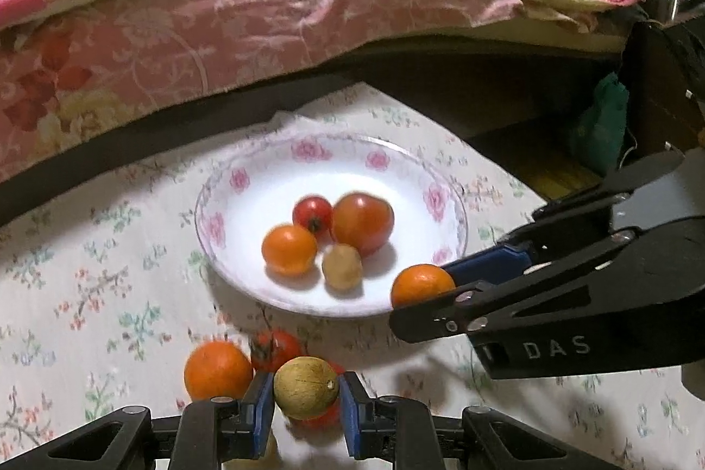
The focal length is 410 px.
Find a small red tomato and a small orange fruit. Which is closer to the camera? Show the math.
Small red tomato: at (272, 348), depth ≈ 20.0 cm
Small orange fruit: at (423, 281), depth ≈ 17.4 cm
Depths: 17.4 < 20.0
Answer: small orange fruit
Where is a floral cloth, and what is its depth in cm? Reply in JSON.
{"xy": [76, 313], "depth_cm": 24.0}
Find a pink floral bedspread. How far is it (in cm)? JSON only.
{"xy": [21, 98], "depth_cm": 23.6}
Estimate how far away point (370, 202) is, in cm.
24.7
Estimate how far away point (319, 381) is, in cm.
14.3
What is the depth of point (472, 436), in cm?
8.6
